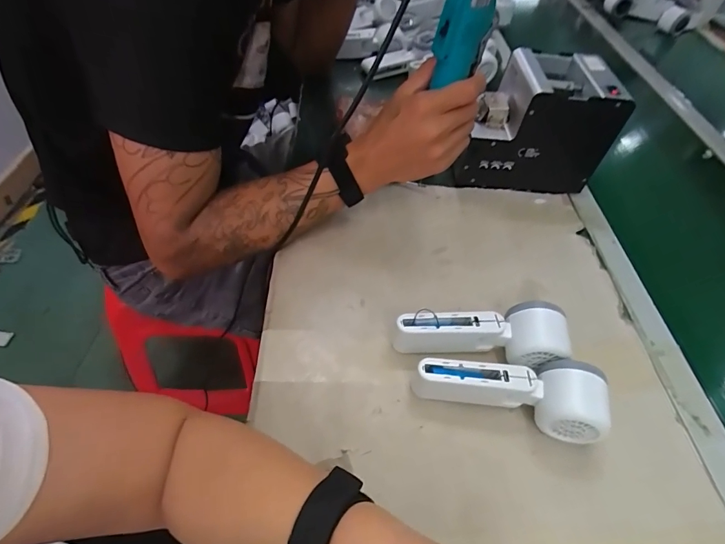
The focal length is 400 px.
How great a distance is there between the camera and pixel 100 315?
131.7 centimetres

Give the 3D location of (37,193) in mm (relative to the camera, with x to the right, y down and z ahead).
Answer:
(-960, -233, 1183)

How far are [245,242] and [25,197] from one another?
1.165m

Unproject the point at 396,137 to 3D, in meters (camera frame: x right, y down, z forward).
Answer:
(0.035, -0.140, 0.423)

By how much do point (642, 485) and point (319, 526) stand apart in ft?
0.977

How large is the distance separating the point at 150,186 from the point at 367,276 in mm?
235

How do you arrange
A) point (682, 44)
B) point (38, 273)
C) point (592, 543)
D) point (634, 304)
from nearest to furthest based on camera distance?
point (592, 543) → point (634, 304) → point (682, 44) → point (38, 273)

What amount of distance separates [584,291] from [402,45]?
1.763ft

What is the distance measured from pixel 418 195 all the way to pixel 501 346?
0.239 m

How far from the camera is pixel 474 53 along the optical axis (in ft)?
1.251

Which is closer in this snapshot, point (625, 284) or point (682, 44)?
point (625, 284)

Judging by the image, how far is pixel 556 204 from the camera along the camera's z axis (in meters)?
0.562

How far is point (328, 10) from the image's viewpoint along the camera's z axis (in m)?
0.608

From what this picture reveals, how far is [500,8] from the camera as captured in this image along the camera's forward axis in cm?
80.0

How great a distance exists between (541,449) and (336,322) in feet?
0.727

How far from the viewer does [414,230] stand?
1.664 ft

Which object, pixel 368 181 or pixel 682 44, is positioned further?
pixel 682 44

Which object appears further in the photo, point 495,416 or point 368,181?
point 368,181

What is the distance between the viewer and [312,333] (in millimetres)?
402

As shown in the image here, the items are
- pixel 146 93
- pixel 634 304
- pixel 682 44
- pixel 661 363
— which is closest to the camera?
pixel 661 363

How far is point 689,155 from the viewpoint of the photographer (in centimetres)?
115.3

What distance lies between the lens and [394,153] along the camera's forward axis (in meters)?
0.434

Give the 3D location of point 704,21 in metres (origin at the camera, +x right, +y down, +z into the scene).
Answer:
(0.873, -0.639, 1.046)
